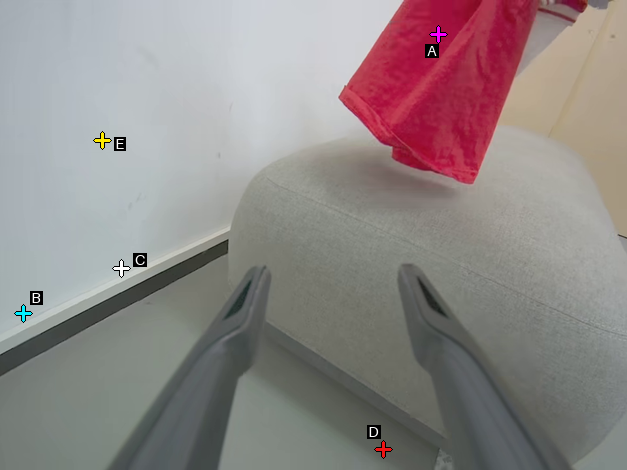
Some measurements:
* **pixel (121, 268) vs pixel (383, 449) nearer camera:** pixel (383, 449)
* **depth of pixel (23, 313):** 0.480 meters
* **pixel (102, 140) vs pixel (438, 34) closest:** pixel (438, 34)
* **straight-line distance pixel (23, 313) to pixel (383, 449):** 0.592 meters
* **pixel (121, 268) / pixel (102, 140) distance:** 0.236 meters
